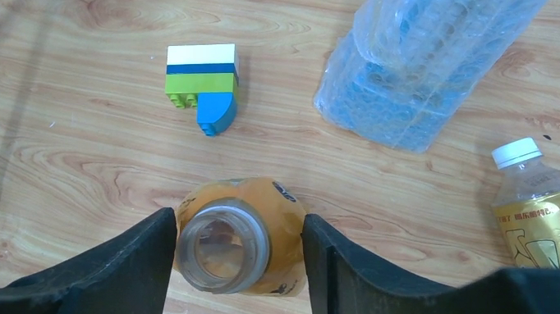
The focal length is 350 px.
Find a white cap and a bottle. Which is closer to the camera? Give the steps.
White cap: pixel (515, 152), depth ≈ 27.5 cm
Bottle: pixel (239, 250), depth ≈ 13.2 cm
Depths: 13.2 < 27.5
Closer: bottle
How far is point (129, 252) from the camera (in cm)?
9.7
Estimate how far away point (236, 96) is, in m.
0.34
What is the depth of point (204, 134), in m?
0.35
